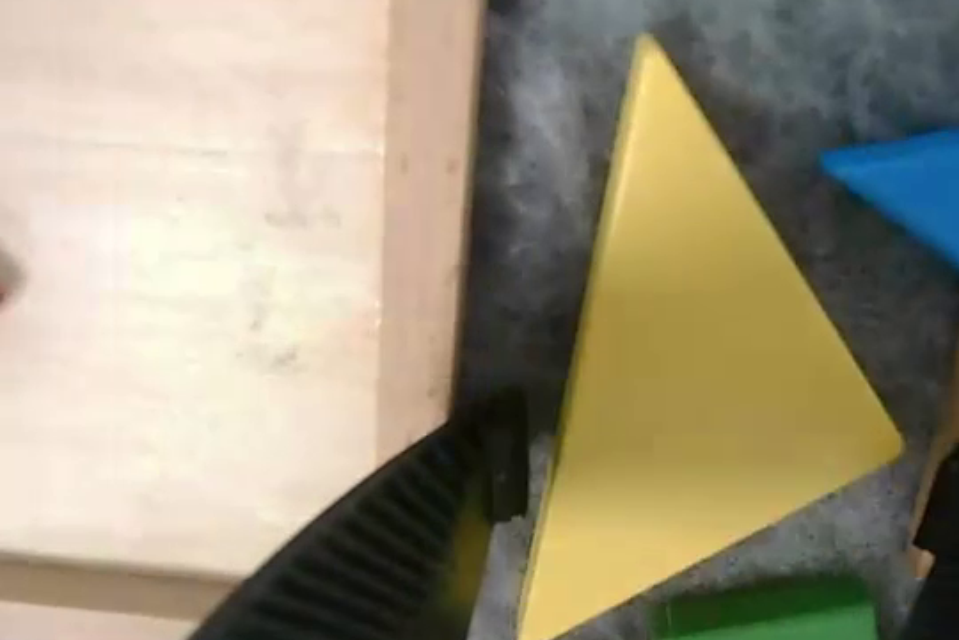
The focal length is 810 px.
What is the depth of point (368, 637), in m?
0.081
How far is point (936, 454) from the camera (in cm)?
11.9
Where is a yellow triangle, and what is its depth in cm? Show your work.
Pixel: (720, 404)
Opposite edges: (578, 342), (879, 404)
Span in the image = √((879 - 578)² + (404 - 342)²) = 307 px
True span ≈ 4.2 cm
Depth = focal length × true span / span in the image = 810 × 4.2 / 307 = 11.1 cm
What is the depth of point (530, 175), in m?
0.107
